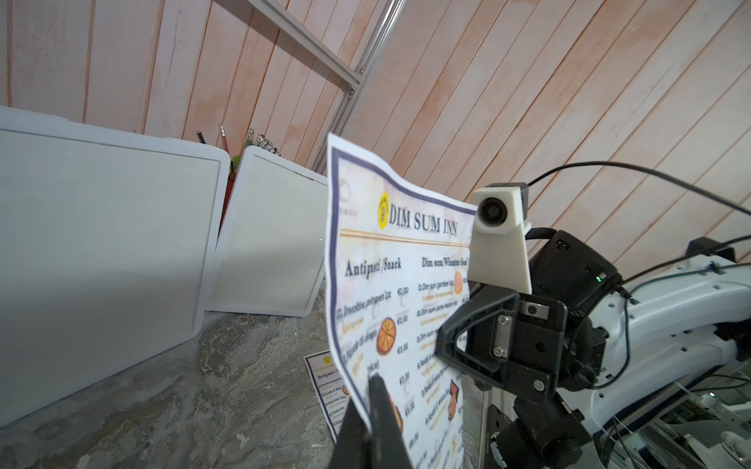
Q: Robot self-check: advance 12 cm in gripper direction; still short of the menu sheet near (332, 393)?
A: yes
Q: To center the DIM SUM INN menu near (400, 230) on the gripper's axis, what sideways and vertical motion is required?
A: 1.3 cm right; 4.3 cm up
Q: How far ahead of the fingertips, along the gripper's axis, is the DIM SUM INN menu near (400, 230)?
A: 3.5 cm
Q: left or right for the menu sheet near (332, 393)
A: left
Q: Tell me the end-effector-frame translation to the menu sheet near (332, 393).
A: 5.0 cm left; 25.2 cm down; 17.2 cm forward
